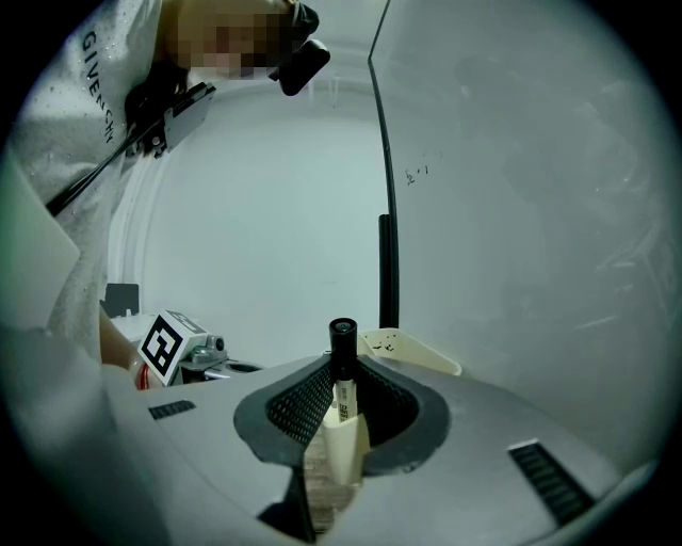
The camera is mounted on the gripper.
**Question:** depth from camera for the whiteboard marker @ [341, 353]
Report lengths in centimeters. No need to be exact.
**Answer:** roughly 10 centimetres

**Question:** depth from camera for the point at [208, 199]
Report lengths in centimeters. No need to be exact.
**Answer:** roughly 120 centimetres

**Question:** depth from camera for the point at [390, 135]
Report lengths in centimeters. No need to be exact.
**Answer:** roughly 22 centimetres

